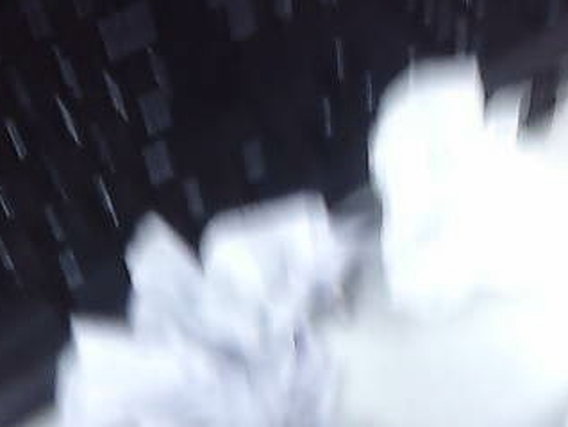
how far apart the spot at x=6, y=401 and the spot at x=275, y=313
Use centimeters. 8.4 centimeters
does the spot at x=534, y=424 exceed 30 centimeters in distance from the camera nope
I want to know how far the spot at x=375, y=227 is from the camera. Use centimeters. 27.7 centimeters
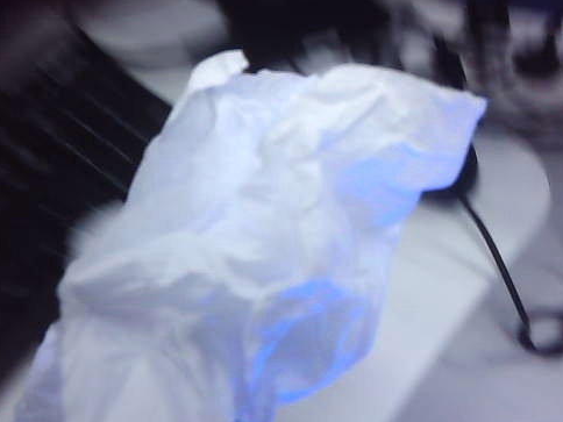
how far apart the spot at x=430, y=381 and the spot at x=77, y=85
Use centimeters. 31.8 centimeters
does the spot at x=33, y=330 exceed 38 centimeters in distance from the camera nope
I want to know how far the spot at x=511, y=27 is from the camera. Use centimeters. 48.2 centimeters
